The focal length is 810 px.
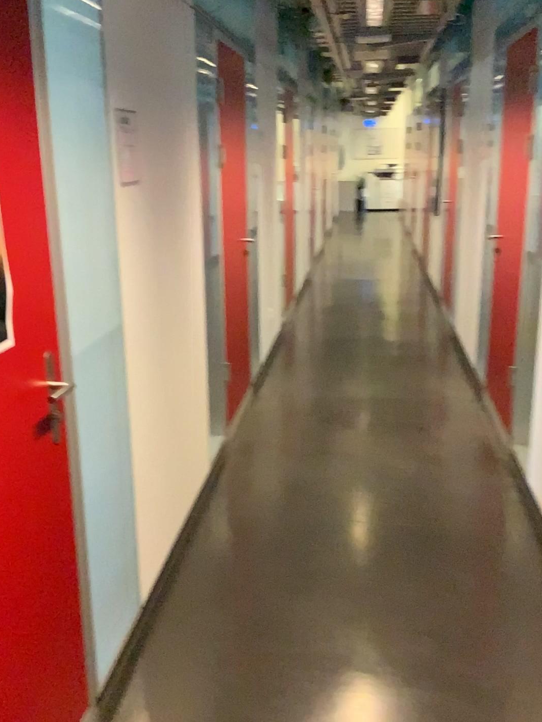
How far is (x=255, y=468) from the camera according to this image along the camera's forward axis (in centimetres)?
420

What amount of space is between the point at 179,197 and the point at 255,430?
1.89 metres

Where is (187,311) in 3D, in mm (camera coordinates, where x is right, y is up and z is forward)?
(-338, 197, 3267)

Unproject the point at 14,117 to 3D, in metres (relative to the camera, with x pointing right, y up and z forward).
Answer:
(-0.53, 0.51, 1.69)

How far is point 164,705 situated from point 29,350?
1.20 m

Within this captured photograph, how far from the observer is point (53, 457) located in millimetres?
1982

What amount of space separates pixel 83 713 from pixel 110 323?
3.57ft

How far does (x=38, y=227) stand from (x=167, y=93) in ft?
4.58

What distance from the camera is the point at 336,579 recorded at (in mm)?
3092

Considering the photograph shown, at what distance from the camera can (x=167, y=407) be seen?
330 centimetres

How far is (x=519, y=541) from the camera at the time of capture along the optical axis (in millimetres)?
3356

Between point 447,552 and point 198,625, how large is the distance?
3.57 feet

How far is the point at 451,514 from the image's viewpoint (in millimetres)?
3629

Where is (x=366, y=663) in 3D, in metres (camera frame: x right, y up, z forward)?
(0.30, -0.96, 2.58)

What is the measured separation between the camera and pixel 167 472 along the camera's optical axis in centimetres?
330

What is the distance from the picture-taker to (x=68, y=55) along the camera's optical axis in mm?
2002

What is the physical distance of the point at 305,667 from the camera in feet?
8.40
